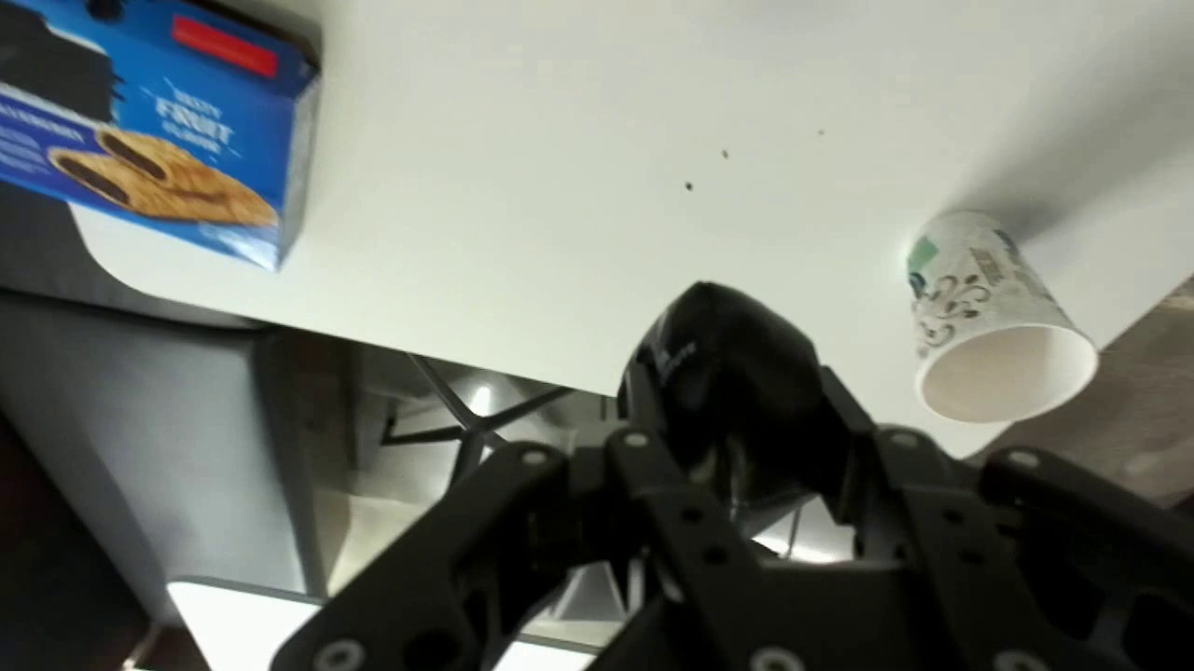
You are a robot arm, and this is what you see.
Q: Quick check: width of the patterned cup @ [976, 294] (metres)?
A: Approximately 0.122 m.
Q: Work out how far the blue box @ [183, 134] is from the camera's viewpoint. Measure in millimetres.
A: That's 374 mm.
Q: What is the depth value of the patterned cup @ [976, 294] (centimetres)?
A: About 37.7 cm from the camera.
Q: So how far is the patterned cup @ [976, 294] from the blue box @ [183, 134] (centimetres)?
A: Roughly 44.3 cm in a straight line.
